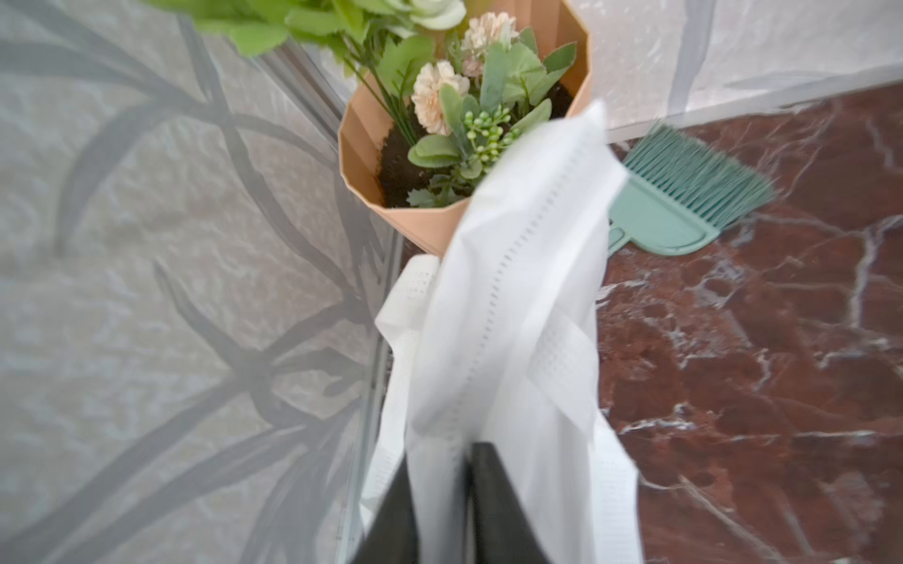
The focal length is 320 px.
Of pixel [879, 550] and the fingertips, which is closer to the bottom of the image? Pixel [879, 550].
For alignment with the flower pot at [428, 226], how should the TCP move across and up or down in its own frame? 15 mm left, 22 mm up.
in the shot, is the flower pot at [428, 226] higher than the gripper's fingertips Yes.
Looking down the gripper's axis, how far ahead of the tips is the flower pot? Approximately 144 mm.
